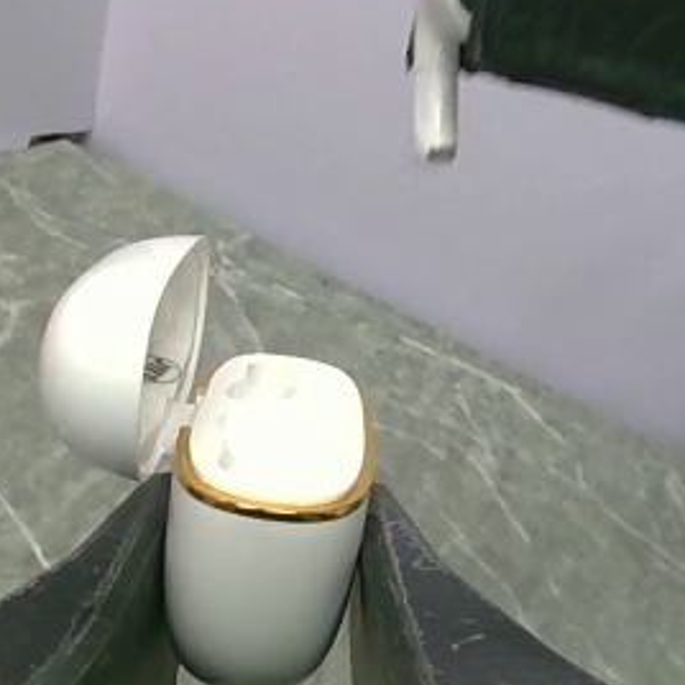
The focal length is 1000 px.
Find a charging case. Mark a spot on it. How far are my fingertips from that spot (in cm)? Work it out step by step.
Where the fingertips would meet: pixel (273, 504), depth: about 14.9 cm
Charging case: pixel (261, 448), depth: about 11.3 cm
Forward = object depth - fingertip depth = 11.3 - 14.9 = -3.6 cm
Right of the fingertips: about 0.0 cm
Down from the fingertips: about -1.0 cm
Straight-line distance = sqrt(forward^2 + right^2 + down^2) = sqrt((-3.6)^2 + 0.0^2 + (-1.0)^2) = 3.7 cm
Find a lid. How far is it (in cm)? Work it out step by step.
Location: (121, 341)
Edges: (103, 467), (135, 244)
Span in the image = sqrt((135 - 103)^2 + (467 - 244)^2) = 225 px
Real span: about 3.0 cm
Depth = focal length * real span / span in the image = 1000 * 3.0 / 225 = 13.3 cm
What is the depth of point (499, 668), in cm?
8.1
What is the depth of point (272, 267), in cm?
82.9
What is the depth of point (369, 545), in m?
0.116
